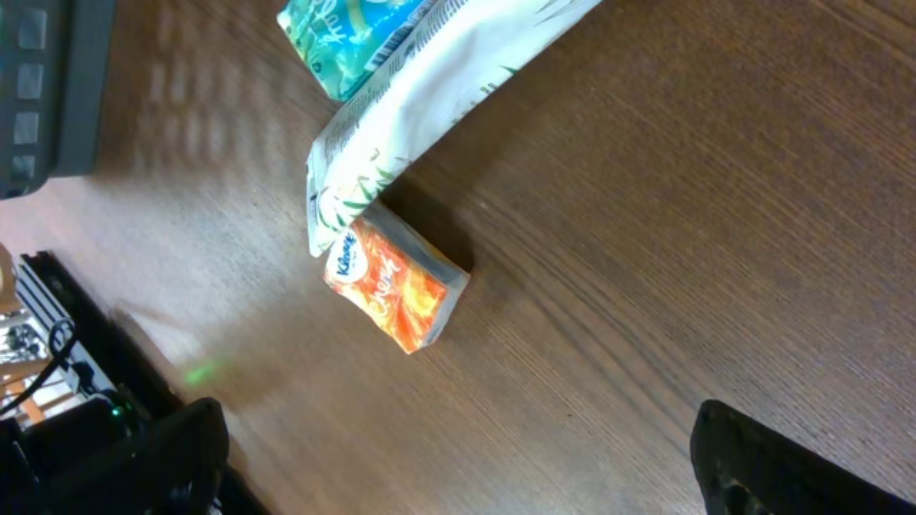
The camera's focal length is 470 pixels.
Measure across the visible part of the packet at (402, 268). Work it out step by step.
Real size ≈ 5.5 cm
Endpoints: (366, 314), (426, 240)
Apparent size = √((426 - 366)² + (314 - 240)²) = 95 px
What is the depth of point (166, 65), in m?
0.32
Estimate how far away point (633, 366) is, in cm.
21.9
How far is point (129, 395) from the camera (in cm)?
40.8
